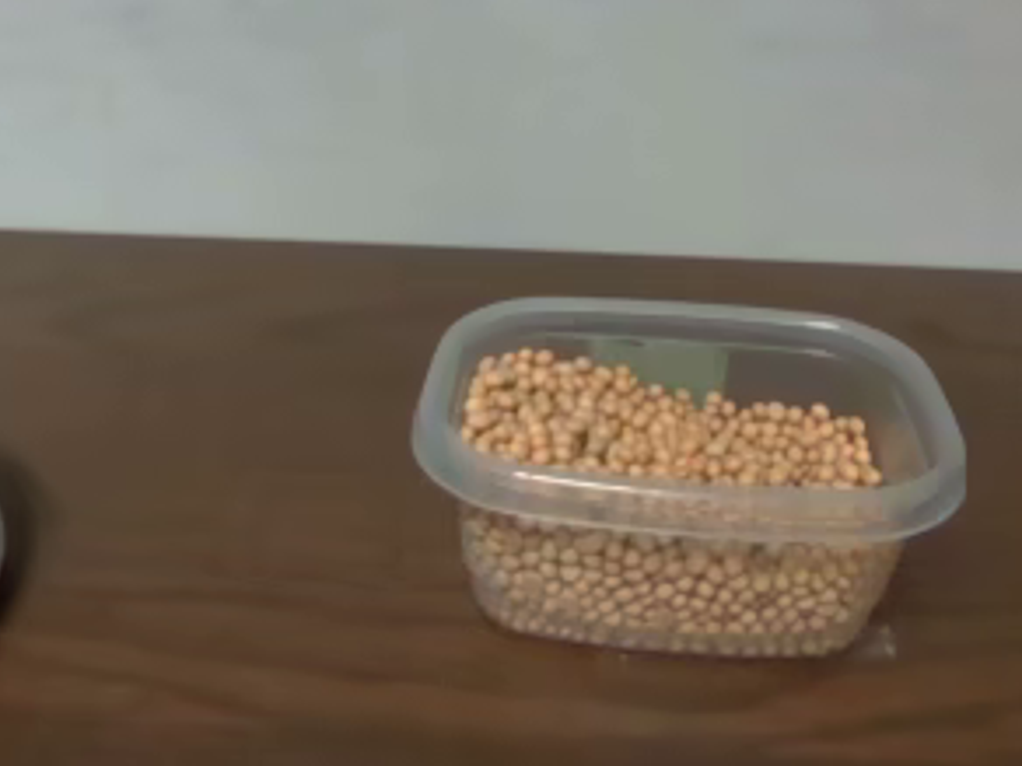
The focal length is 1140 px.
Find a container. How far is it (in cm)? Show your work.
Position in the image: (624, 561)
Opposite edges: (422, 463), (960, 494)
Span in pixels = √((960 - 422)² + (494 - 463)²) = 539 px
True span ≈ 14.9 cm
Depth = focal length · true span / span in pixels = 1140 · 14.9 / 539 = 31.5 cm
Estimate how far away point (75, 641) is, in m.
0.36
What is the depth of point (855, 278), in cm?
60.8
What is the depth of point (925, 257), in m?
0.62
